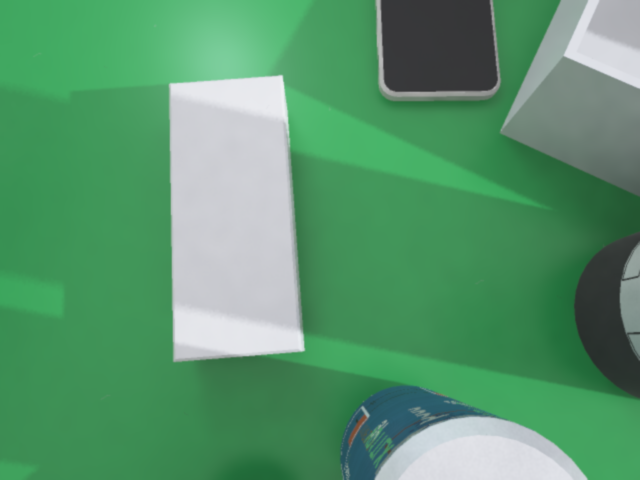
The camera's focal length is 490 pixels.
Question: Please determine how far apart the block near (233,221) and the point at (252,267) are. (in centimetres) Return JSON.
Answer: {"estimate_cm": 2.4}

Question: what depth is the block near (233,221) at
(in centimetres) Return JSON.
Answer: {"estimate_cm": 22.7}

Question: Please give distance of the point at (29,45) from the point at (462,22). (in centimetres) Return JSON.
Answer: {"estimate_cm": 25.4}

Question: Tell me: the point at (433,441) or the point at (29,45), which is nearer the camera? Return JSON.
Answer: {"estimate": "point at (433,441)"}

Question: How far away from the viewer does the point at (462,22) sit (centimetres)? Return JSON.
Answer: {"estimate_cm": 28.3}

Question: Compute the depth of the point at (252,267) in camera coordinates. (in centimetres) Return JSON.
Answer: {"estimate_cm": 22.3}

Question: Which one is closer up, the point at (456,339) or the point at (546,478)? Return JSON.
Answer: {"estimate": "point at (546,478)"}

